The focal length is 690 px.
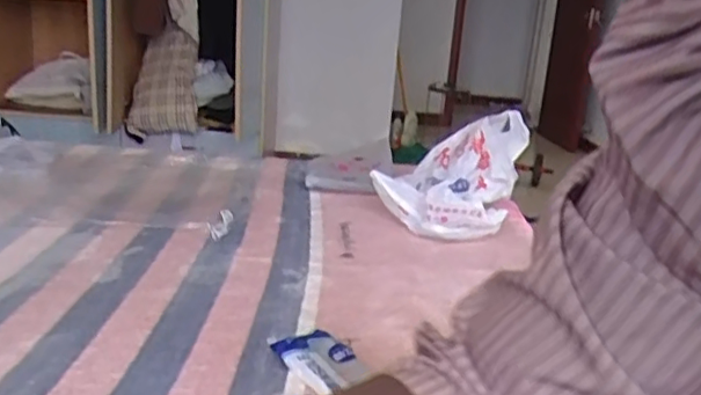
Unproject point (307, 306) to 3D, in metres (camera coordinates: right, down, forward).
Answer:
(-0.079, 0.202, 1.269)

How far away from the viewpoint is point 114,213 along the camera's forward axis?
5.435 feet

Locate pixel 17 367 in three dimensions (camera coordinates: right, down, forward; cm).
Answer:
(-48.1, 24.6, 99.2)

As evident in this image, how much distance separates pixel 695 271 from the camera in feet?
0.780

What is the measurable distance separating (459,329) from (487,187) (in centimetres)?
150.4

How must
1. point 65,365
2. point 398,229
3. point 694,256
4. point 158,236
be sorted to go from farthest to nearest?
point 398,229, point 158,236, point 65,365, point 694,256

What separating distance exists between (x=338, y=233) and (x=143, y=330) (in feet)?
2.243

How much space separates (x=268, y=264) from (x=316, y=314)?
27.3 cm

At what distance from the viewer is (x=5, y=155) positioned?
6.538ft

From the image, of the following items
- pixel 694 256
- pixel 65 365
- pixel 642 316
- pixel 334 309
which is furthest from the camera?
pixel 334 309

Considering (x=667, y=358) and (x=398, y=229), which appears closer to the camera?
(x=667, y=358)

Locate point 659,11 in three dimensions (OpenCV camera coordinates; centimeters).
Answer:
(10.5, -6.4, 23.4)

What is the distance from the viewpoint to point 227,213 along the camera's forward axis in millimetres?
1784

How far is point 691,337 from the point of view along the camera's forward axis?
0.259 meters

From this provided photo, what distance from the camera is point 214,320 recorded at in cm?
116.6

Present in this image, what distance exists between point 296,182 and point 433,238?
26.05 inches

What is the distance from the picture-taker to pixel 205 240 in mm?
1594

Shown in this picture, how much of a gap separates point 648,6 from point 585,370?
5.48 inches

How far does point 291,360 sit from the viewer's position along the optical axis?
1.033m

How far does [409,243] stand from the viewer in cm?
169.0

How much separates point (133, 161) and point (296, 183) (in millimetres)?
553

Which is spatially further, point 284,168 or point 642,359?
point 284,168
